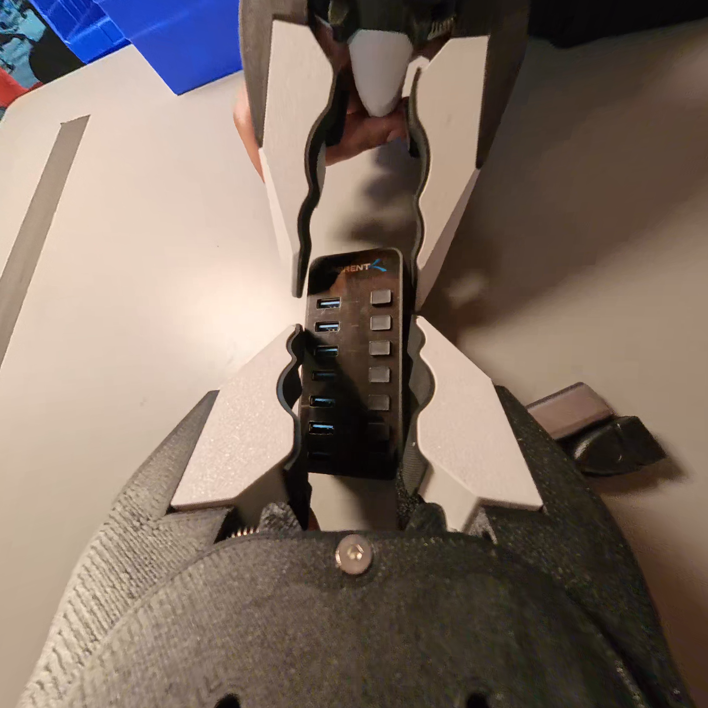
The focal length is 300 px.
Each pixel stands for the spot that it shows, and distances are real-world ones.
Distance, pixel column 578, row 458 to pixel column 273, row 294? about 18.6 cm
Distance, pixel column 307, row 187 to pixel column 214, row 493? about 12.1 cm
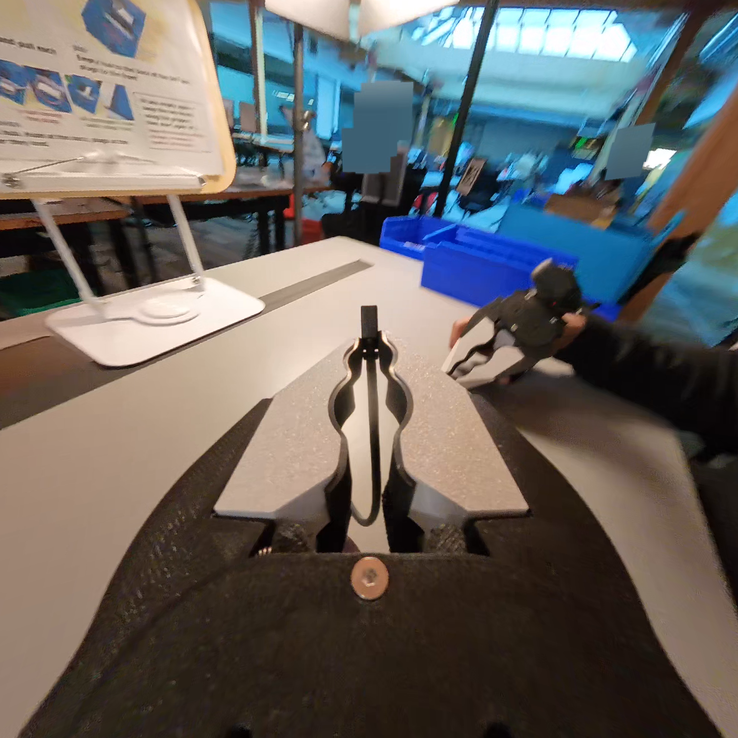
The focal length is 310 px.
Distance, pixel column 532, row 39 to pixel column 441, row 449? about 731.4 cm
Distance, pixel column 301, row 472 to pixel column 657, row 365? about 51.1 cm
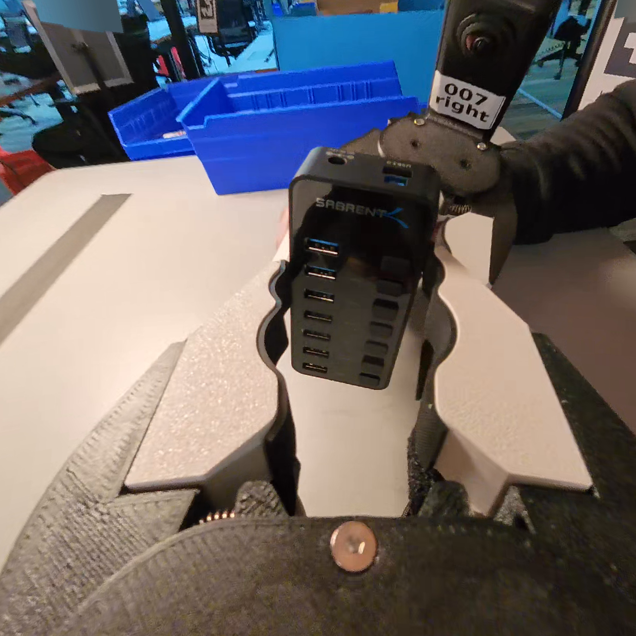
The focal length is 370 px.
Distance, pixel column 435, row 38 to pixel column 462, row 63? about 69.4 cm
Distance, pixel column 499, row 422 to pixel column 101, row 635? about 6.6 cm
